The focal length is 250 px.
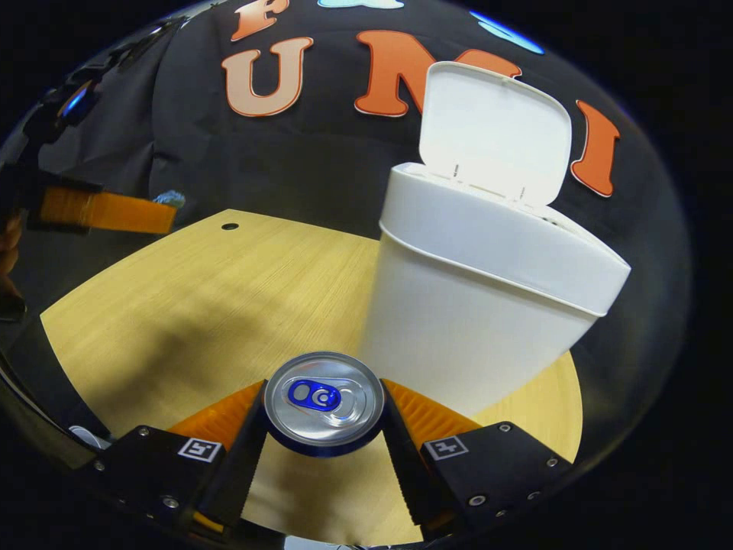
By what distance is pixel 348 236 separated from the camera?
67.6 cm

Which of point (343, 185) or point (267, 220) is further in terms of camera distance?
point (267, 220)

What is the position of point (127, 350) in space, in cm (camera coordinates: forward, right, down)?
(22.5, -37.0, 13.7)

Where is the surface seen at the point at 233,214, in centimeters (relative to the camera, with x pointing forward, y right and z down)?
(70.8, -43.7, -23.8)

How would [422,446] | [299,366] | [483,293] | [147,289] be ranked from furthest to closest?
[147,289] > [483,293] > [299,366] > [422,446]

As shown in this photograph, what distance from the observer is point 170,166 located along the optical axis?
0.506 metres

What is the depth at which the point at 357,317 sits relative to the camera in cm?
41.5

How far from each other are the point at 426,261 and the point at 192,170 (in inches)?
31.14

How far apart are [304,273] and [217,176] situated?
1.635 feet

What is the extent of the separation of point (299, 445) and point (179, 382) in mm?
268

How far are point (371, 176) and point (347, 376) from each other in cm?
53.4

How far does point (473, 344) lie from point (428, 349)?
0.036 m

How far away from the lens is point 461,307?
0.155 meters

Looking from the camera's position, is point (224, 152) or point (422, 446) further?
point (224, 152)

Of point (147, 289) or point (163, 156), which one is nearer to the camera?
point (147, 289)

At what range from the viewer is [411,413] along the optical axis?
0.335 ft

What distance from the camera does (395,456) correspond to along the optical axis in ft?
0.267

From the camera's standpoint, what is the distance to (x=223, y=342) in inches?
12.05

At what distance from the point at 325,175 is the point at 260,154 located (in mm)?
214

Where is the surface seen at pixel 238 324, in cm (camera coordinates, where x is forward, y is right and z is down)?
(34.4, -20.2, 9.0)

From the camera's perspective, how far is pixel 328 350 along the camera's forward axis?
1.125 ft

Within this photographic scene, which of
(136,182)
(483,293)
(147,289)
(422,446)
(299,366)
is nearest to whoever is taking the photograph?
(422,446)

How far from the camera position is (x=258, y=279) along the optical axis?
0.450 m
